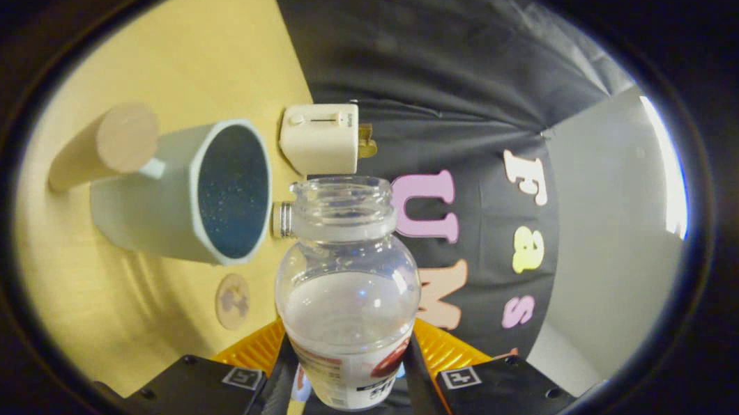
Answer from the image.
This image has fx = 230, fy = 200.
(1) Do you think the surface at x=409, y=61 or the surface at x=331, y=193 is closer to the camera?
Solution: the surface at x=331, y=193
(2) Can you tell me which is farther away, the surface at x=399, y=144 or the surface at x=239, y=367?
Solution: the surface at x=399, y=144
(3) Does the surface at x=287, y=262 lie farther from the camera than the surface at x=441, y=79?
Solution: no
(4) what depth is the surface at x=359, y=301 at
Solution: 7.9 cm
(5) How far would I have to move to get from the surface at x=239, y=367 to the surface at x=409, y=61 in a straight line?
Solution: 98.1 cm
(6) What is the direct line distance between the surface at x=287, y=262 and the surface at x=399, y=144?
Solution: 95.4 cm
